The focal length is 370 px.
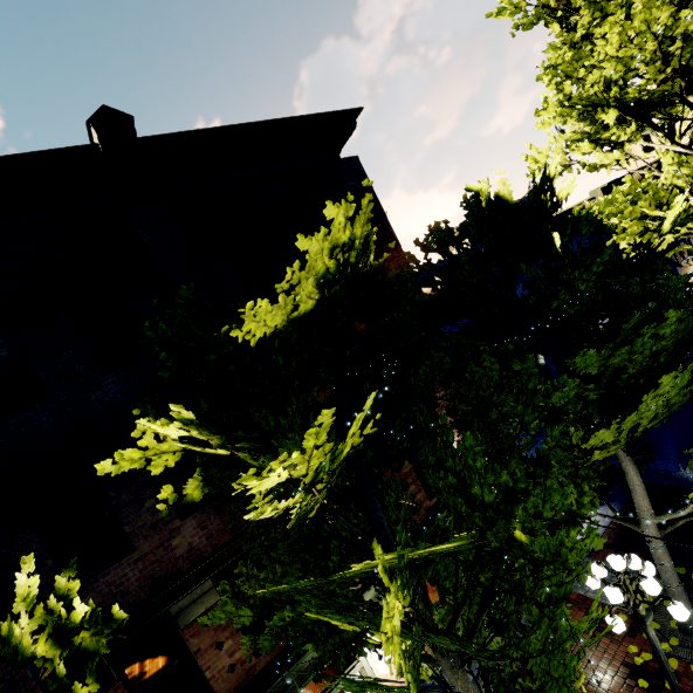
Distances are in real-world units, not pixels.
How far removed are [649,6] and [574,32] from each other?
217 cm

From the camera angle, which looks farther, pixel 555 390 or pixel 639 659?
pixel 639 659

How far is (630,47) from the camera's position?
10.8 metres

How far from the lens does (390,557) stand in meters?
3.20

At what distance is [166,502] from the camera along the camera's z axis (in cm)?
676

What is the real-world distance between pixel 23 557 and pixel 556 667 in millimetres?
4793

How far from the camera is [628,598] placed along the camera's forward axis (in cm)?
608

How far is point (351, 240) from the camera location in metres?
4.44

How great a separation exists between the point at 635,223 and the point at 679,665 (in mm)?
11383

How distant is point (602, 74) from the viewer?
37.7 ft

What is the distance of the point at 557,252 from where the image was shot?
601 cm

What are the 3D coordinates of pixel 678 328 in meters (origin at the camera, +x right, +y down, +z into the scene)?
(5.55, -0.29, 6.28)

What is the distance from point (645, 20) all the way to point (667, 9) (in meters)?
0.46

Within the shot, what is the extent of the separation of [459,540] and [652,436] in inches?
316

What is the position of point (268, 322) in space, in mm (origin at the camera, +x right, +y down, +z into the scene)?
(-803, -241, 3875)

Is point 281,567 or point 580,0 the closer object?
point 281,567

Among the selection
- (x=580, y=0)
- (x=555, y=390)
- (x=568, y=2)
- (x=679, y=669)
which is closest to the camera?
(x=555, y=390)

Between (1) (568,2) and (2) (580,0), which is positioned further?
(1) (568,2)

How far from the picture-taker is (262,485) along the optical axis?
260 centimetres

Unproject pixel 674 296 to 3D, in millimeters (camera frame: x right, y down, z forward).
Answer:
(5597, -837, 6423)

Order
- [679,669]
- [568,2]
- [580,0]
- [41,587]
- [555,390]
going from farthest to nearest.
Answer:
[568,2] → [580,0] → [679,669] → [41,587] → [555,390]

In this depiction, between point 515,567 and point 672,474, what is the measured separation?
11013 mm

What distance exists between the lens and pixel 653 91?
1057cm
